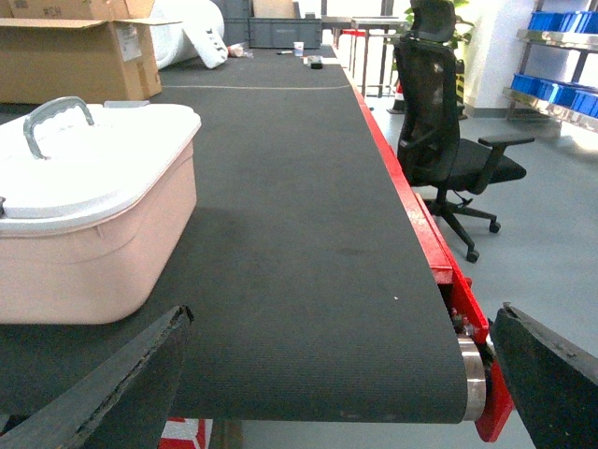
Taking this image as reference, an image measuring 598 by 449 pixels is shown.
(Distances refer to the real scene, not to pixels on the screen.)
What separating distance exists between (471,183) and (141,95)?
1.438 m

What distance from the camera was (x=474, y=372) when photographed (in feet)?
1.207

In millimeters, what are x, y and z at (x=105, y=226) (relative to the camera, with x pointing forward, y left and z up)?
(313, 166, 5)

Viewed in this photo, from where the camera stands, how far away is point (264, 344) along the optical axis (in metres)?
0.381

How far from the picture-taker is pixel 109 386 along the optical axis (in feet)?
0.236

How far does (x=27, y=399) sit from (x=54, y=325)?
7.4 cm

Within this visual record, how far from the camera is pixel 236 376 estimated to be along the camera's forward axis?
360mm

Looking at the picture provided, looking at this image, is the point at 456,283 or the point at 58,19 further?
the point at 58,19

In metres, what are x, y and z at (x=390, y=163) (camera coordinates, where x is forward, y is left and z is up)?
(0.817, -0.188, 0.151)

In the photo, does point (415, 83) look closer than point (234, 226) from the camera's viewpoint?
No

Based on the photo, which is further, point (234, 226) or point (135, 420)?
point (234, 226)

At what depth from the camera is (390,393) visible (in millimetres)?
355

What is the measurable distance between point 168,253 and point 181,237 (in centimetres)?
8.0

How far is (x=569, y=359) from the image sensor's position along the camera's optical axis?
0.075 m

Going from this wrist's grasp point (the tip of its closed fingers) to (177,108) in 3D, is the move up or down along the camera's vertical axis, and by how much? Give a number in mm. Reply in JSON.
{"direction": "up", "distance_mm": 199}

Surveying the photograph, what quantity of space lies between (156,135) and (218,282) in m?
0.187

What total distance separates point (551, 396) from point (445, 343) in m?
0.327

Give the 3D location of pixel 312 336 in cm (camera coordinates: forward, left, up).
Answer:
(38.9, -0.9, -10.8)

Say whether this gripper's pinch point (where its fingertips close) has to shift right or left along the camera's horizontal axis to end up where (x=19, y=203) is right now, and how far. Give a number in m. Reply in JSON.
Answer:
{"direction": "left", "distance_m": 0.229}

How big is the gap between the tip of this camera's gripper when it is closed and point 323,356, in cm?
28.9

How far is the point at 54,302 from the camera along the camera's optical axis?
35.0 centimetres

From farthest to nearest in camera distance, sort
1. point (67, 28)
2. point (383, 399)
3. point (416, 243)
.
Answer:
point (67, 28)
point (416, 243)
point (383, 399)

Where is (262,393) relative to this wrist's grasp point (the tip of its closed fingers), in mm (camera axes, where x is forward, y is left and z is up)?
(253, 49, -130)

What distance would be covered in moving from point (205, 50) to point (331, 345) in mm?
1912

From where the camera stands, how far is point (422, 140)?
5.685 feet

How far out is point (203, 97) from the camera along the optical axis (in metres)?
1.352

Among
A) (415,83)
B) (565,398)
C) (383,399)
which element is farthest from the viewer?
(415,83)
